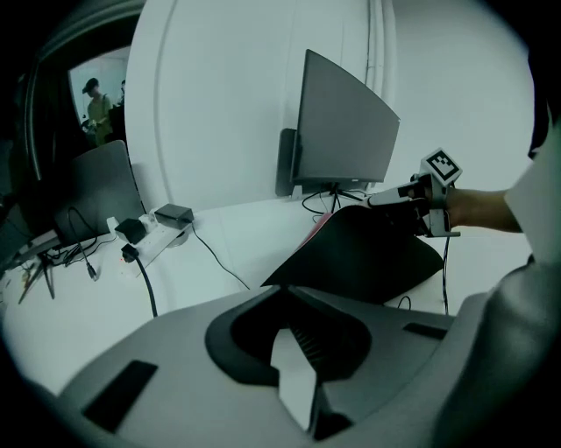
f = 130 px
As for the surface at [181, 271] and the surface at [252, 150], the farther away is the surface at [252, 150].
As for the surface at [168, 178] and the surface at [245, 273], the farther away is the surface at [168, 178].
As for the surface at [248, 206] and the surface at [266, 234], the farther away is the surface at [248, 206].
